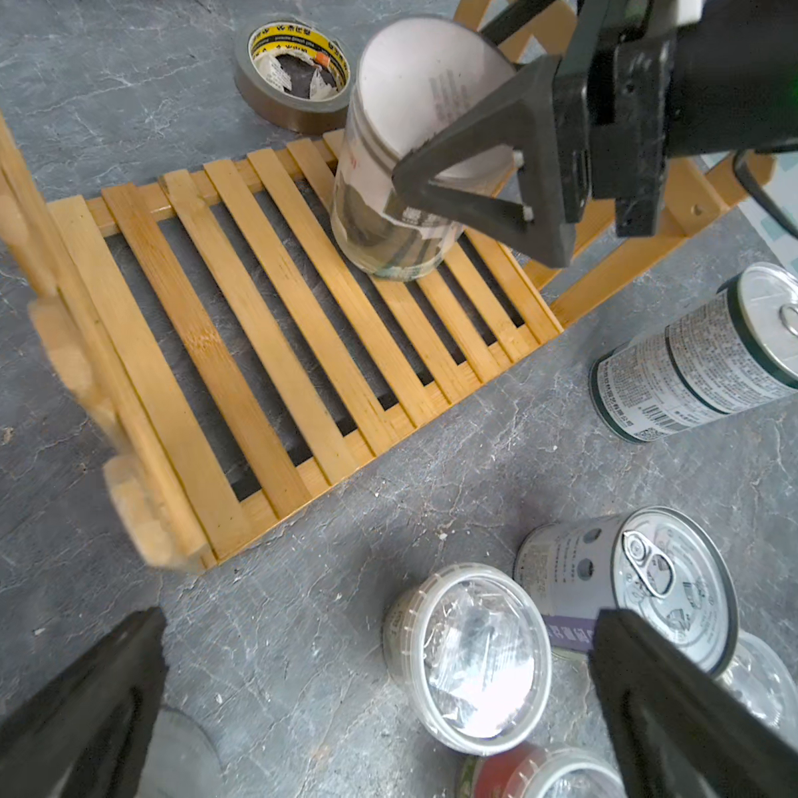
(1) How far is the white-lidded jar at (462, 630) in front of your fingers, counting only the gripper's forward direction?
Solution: 6.9cm.
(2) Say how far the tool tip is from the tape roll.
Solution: 39.3cm.
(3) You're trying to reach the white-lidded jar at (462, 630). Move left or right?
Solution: Right.
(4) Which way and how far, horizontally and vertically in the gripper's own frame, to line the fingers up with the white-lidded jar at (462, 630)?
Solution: 4.0cm to the right, then 9.2cm down.
